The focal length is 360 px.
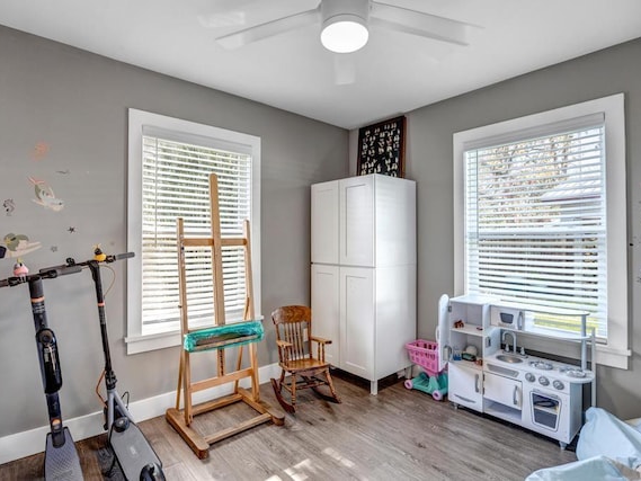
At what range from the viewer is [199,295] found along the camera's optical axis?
310 centimetres

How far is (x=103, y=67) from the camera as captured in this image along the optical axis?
2597 mm

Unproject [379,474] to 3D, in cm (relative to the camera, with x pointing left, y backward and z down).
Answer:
(-36, -221, 144)

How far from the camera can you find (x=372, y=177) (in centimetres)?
332

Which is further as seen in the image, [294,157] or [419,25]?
[294,157]

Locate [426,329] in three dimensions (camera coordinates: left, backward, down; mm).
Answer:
(-1077, -3695, 909)

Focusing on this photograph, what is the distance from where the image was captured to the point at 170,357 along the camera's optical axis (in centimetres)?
294

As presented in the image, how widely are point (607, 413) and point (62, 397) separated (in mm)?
3632

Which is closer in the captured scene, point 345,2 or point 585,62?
point 345,2

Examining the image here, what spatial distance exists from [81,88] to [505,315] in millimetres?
3650

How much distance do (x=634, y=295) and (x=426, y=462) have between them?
1810 mm

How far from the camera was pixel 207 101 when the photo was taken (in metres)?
3.16

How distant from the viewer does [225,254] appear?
3.31 m

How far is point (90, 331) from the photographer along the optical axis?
253cm

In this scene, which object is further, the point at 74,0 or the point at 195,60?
the point at 195,60

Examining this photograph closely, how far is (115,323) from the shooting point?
2.66 m

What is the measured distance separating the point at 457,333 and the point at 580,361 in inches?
34.0

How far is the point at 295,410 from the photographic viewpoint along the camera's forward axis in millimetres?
2978

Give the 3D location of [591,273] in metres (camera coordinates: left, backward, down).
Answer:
(-1.97, -2.69, 0.24)

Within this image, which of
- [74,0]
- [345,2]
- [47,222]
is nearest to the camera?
[345,2]

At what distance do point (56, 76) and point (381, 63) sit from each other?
7.69ft

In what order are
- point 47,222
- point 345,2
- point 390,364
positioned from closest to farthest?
point 345,2 → point 47,222 → point 390,364

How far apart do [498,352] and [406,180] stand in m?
1.76
